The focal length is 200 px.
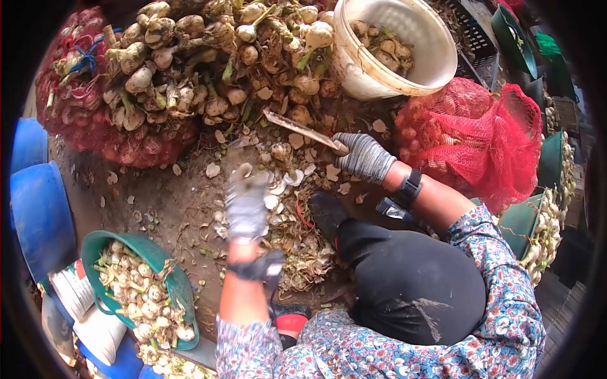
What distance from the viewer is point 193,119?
1.292 ft

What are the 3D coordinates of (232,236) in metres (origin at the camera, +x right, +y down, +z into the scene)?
(-0.120, 0.071, 0.300)

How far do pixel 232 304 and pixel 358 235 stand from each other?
26.3 centimetres

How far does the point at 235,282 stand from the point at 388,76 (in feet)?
1.363

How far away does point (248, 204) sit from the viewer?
0.308 m

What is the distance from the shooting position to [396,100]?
48.2cm

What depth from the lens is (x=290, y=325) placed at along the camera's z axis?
0.507 m

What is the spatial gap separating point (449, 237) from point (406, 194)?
0.372ft

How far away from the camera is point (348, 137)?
326 mm

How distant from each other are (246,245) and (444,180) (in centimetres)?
45.4

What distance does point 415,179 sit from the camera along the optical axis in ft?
0.929

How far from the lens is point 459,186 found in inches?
14.04

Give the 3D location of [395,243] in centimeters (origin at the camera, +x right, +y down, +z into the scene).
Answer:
(12.4, 6.9, 24.0)

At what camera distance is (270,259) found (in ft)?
1.026

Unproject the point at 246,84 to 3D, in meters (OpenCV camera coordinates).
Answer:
(-0.137, -0.255, 0.391)

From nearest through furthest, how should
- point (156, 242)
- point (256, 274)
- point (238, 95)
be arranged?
point (256, 274) < point (238, 95) < point (156, 242)

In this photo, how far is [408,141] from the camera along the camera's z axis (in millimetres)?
365

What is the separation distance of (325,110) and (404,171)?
28.3cm

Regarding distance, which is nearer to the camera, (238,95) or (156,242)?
(238,95)

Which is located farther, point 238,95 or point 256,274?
point 238,95

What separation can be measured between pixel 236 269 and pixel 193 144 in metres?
0.361

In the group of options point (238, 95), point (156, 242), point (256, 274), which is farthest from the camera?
point (156, 242)
